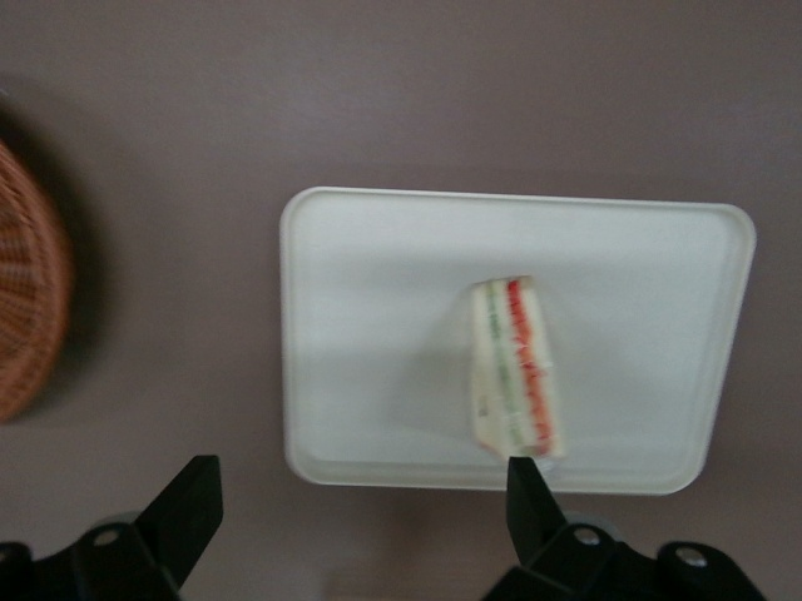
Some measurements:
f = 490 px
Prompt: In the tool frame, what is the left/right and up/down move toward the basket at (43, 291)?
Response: Left 0.247 metres, then up 0.032 metres

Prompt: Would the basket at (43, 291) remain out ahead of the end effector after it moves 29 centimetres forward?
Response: No

